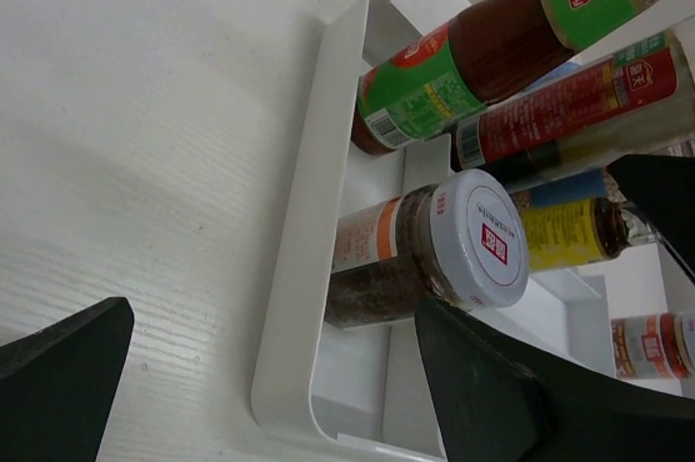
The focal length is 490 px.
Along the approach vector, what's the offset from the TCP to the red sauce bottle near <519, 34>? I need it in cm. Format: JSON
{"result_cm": 14.6}

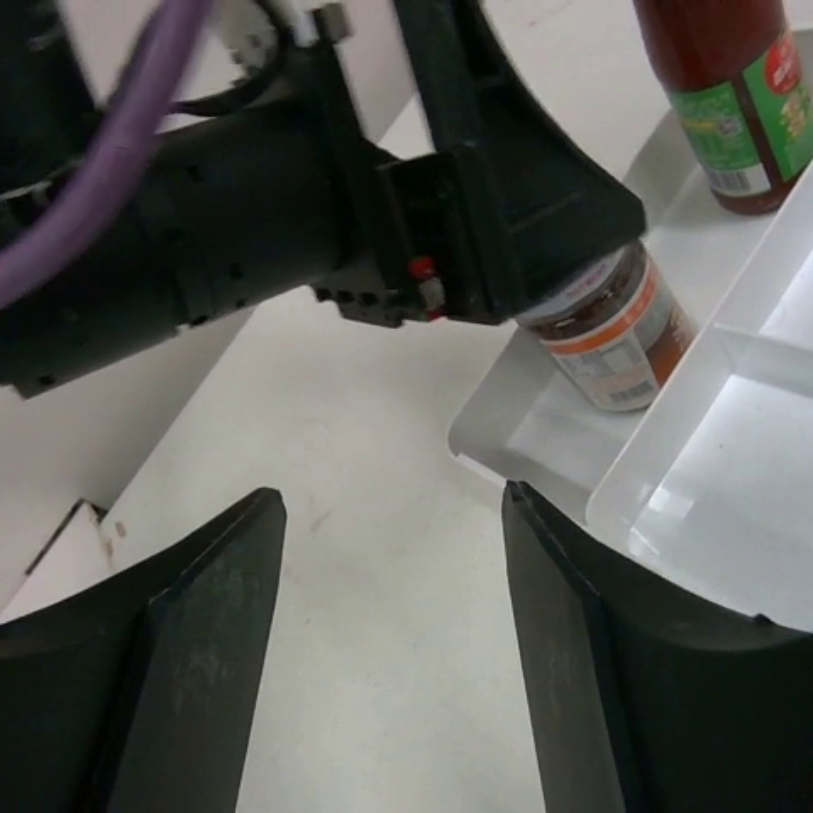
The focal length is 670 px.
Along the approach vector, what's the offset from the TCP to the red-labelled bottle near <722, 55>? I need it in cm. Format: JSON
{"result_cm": 19.6}

